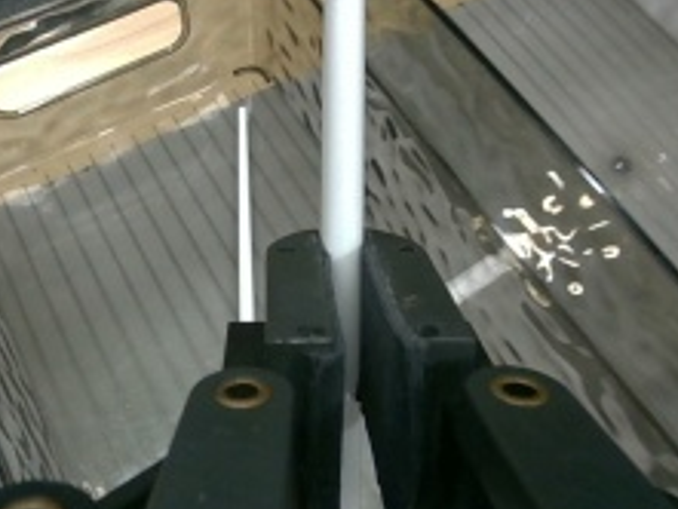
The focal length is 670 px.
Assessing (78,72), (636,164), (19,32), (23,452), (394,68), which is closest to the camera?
(23,452)

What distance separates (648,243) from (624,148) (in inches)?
4.73

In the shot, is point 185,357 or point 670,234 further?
point 670,234

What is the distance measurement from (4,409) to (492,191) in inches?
7.27

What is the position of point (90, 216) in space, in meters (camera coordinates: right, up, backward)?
(-0.103, 0.016, -0.267)

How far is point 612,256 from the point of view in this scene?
0.22 m

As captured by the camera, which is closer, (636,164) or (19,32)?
(19,32)

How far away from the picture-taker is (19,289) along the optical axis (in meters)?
0.25

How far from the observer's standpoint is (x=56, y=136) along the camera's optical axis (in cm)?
27.3

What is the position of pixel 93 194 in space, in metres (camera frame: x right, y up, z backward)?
(-0.104, 0.025, -0.271)

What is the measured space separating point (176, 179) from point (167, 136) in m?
0.02

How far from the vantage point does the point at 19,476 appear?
0.17m

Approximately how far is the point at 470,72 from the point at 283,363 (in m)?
0.18

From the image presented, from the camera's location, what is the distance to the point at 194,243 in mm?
267

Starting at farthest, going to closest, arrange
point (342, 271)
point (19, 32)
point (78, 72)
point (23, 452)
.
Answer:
1. point (78, 72)
2. point (19, 32)
3. point (23, 452)
4. point (342, 271)

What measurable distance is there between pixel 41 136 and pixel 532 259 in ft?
0.67

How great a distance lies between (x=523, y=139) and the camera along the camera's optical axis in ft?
0.74

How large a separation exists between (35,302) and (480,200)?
17.9 centimetres

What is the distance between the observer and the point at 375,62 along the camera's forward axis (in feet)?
0.93

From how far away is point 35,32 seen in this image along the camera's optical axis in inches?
8.85

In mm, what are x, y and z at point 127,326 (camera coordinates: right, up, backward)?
(-82, -28, -250)

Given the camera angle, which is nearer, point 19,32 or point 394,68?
point 19,32

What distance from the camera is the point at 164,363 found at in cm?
24.6
